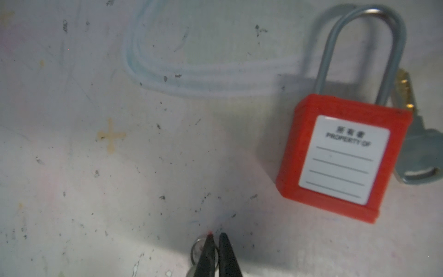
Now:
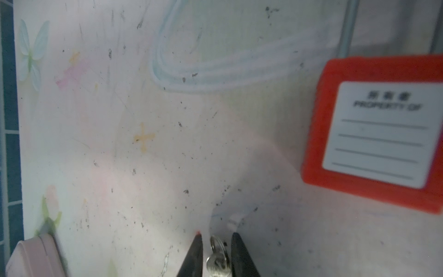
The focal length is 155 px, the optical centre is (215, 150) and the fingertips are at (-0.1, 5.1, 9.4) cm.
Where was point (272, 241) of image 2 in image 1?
[246, 244]
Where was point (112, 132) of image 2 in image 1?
[66, 124]
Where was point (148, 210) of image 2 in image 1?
[115, 217]
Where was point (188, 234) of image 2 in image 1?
[163, 241]
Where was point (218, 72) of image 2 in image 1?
[204, 78]
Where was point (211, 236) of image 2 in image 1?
[196, 240]
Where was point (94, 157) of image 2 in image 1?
[36, 152]
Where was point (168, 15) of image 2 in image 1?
[149, 1]
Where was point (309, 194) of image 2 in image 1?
[281, 203]
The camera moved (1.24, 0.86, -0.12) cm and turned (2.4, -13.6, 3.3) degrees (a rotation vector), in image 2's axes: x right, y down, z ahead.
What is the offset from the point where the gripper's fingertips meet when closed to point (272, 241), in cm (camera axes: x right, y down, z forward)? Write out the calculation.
In image 1: (246, 244)
Lens distortion: small
Without the rotation = (246, 244) rotated by (-2.4, 13.6, -3.3) degrees = (295, 259)
Shift in x = 295 − 272 = 23 px
Pixels from centre = 295 − 215 = 80 px
Depth = (focal length × move right − pixels from centre × move ahead) ÷ shift = (155 × 1.24 − 80 × (-0.12)) ÷ 23 = (192.2 − (-9.6)) ÷ 23 = 201.8 ÷ 23 = 8.8 cm
Right of the camera ≈ 3.2 cm
Down from the camera ≈ 4.8 cm
Offset = (right, down, depth) − fingertips = (3.2, 4.8, 8.8) − (-0.1, 5.1, 9.4) = (3.3, -0.3, -0.6) cm
If I closed now, would that point be between the fingertips? maybe
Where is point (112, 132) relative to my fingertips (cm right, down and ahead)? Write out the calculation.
In image 1: (66, 124)
Lens distortion: small
Without the rotation = (66, 124) rotated by (-2.4, 13.6, -3.3) degrees = (124, 141)
Shift in x = 124 − 112 = 12 px
Pixels from centre = 124 − 215 = -91 px
Depth = (focal length × move right − pixels from centre × move ahead) ÷ shift = (155 × 1.24 − (-91) × (-0.12)) ÷ 12 = (192.2 − 10.92) ÷ 12 = 181.28 ÷ 12 = 15.1 cm
Right of the camera = (x − centre x) × depth ÷ focal length = (112 − 215) × 15.1 ÷ 155 = -10.0 cm
Down from the camera = (y − centre y) × depth ÷ focal length = (132 − 150) × 15.1 ÷ 155 = -1.8 cm
Offset = (right, down, depth) − fingertips = (-10.0, -1.8, 15.1) − (-0.1, 5.1, 9.4) = (-9.9, -6.9, 5.7) cm
If I closed now, would that point be between the fingertips? no
